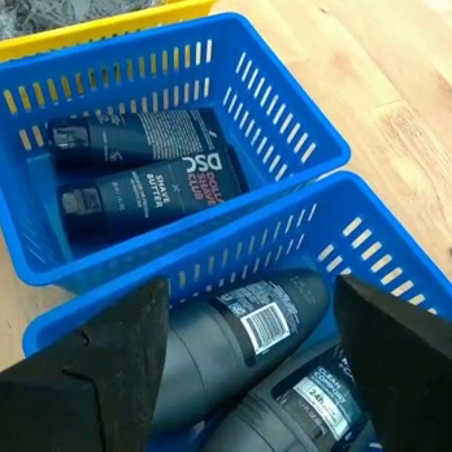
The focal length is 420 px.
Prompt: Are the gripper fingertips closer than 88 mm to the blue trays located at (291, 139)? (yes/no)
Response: No.

